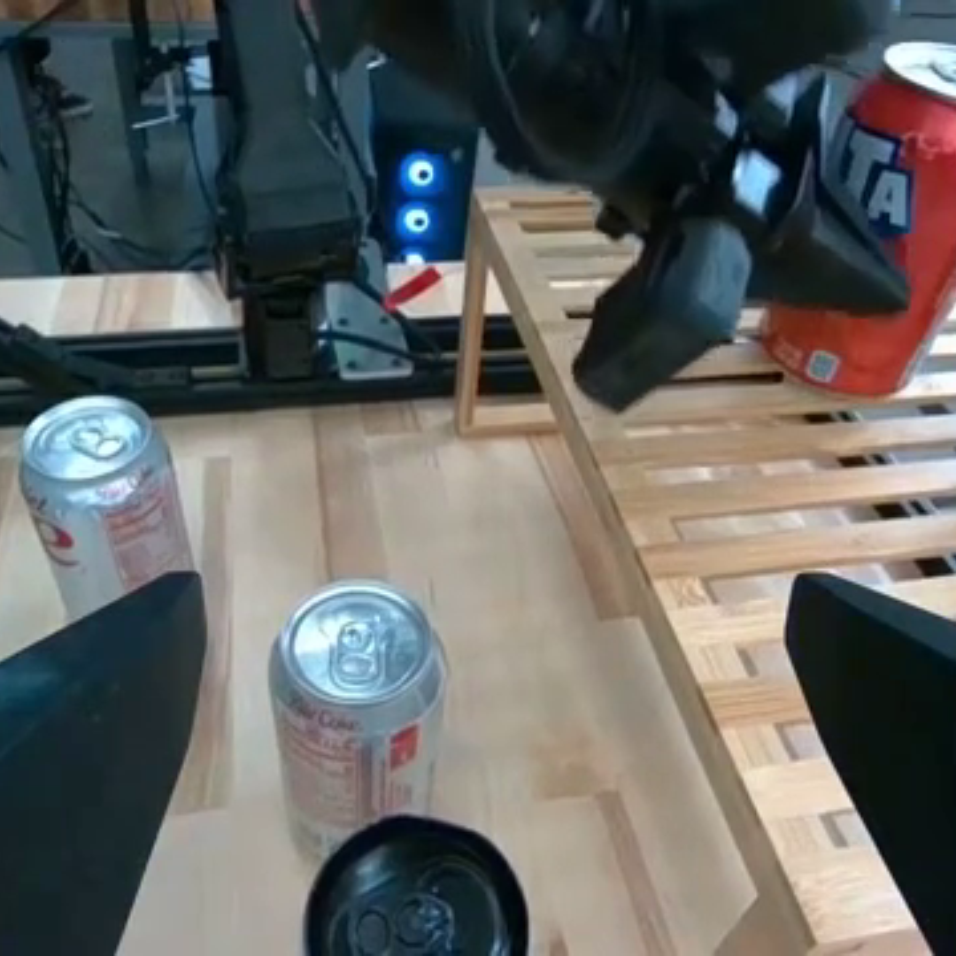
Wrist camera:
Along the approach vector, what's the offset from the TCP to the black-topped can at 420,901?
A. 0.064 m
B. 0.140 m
A
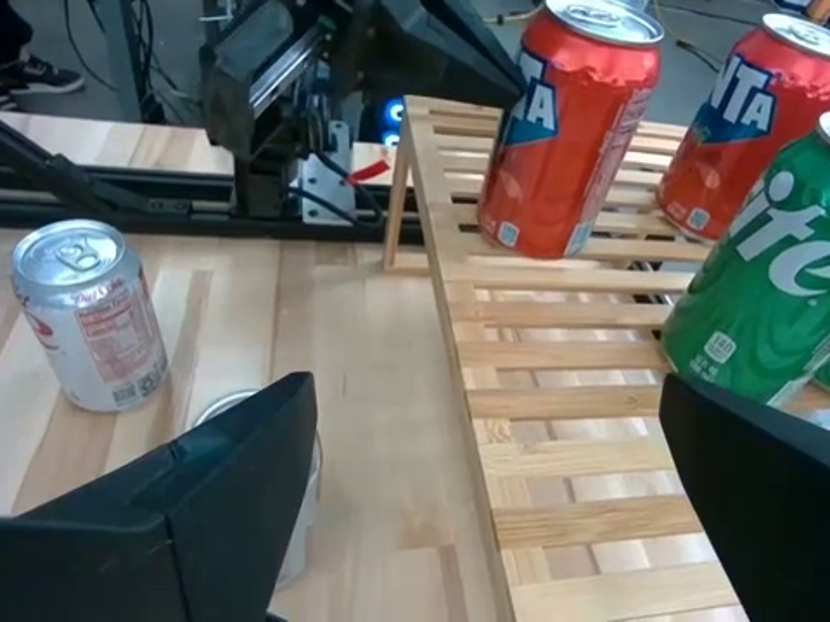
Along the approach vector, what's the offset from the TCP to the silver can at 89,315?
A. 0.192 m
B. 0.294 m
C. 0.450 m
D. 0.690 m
A
